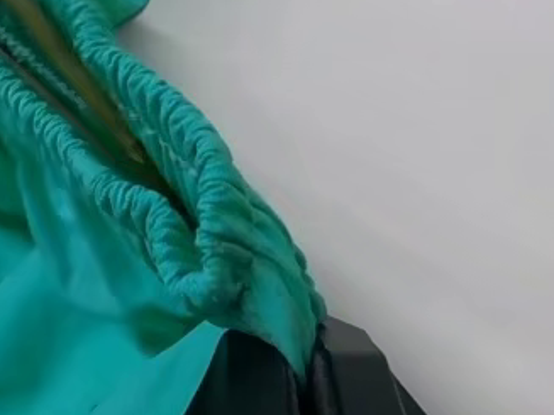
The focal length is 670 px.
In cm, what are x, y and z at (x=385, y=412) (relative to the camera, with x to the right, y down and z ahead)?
(1.1, 2.1, 6.8)

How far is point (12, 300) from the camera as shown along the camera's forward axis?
16.1 centimetres

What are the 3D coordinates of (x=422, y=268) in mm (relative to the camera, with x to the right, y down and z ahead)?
(39, 17, 182)

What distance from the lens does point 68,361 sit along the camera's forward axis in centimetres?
15.3

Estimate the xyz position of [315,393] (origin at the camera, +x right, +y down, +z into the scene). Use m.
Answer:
(0.004, 0.020, 0.071)

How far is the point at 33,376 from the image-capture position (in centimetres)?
15.5

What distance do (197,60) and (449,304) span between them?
0.12 meters

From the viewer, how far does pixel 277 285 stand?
0.08 metres

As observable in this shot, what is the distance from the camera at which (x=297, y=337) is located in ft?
0.25

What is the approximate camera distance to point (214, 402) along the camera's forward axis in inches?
2.63

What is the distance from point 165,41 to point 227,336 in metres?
0.18

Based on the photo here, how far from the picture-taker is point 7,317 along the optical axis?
0.16 meters

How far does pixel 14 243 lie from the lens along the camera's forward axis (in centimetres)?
17.5

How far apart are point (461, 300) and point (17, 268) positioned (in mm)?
115

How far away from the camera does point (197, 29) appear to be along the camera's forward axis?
241 mm
